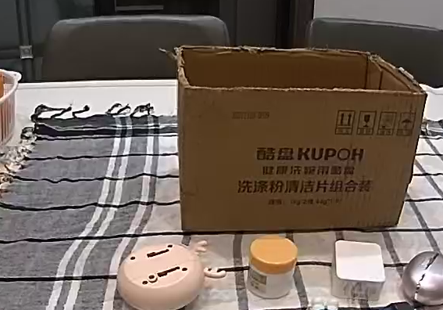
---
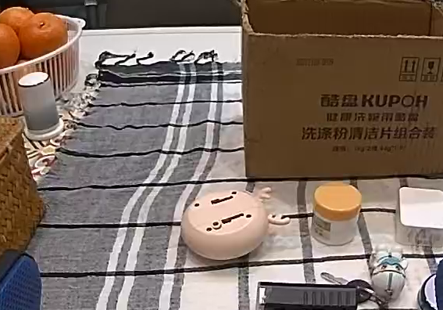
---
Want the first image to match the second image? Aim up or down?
Down

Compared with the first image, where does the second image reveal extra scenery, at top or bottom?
Bottom

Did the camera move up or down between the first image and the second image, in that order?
Down

